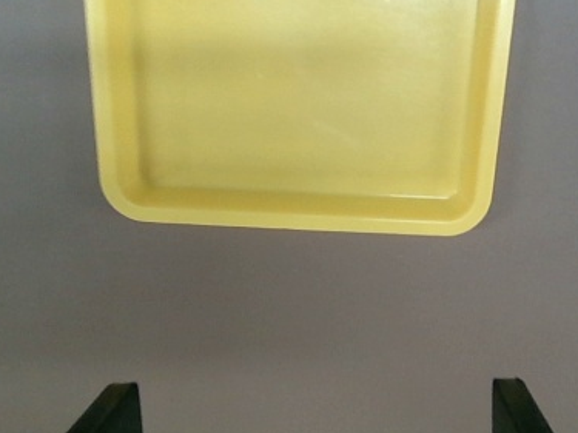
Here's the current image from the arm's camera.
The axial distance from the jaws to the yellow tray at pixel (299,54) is 35.0 centimetres.
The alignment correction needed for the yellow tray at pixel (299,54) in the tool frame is 3.3 centimetres left and 11.9 centimetres up.
